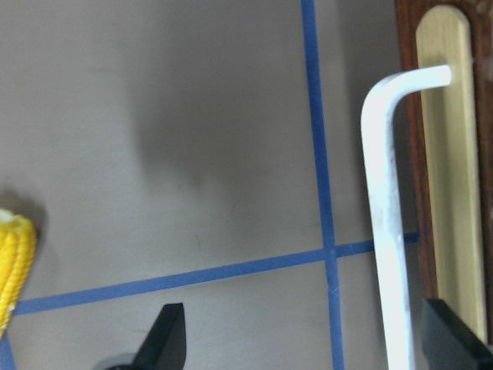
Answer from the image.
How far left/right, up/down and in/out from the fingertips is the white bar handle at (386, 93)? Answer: Right 1.2 in; up 3.4 in; back 0.3 in
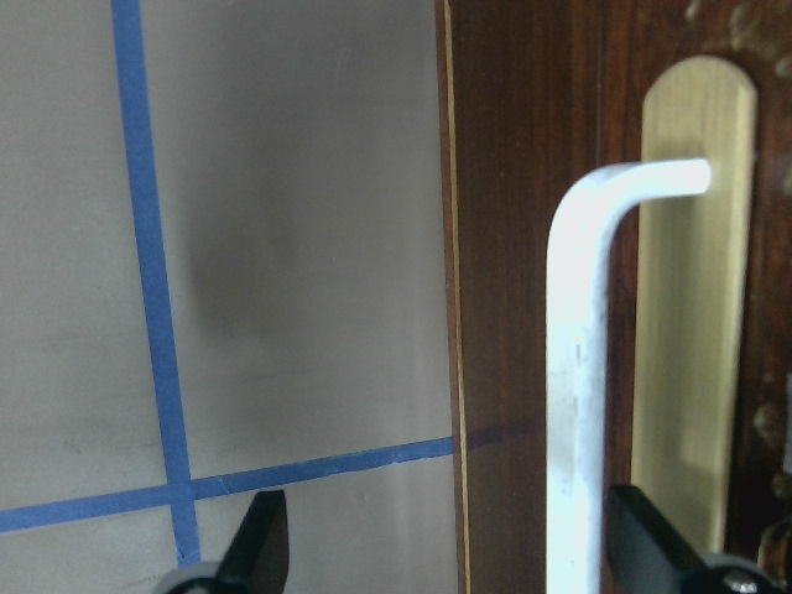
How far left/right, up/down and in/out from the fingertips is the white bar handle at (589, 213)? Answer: Right 1.1 in; up 3.1 in; back 1.2 in
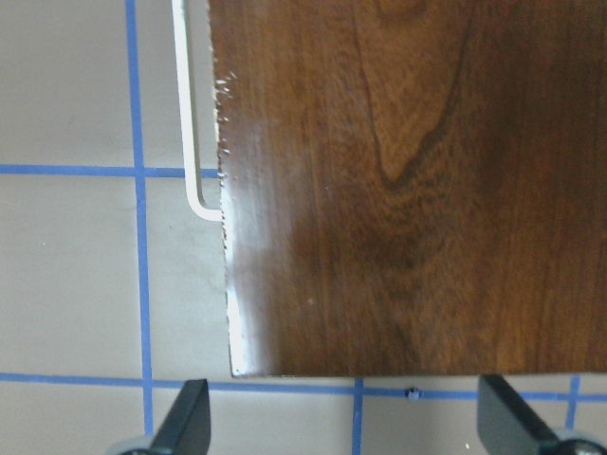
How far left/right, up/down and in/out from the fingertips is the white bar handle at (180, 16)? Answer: Left 3.9 in; up 7.2 in; forward 6.1 in
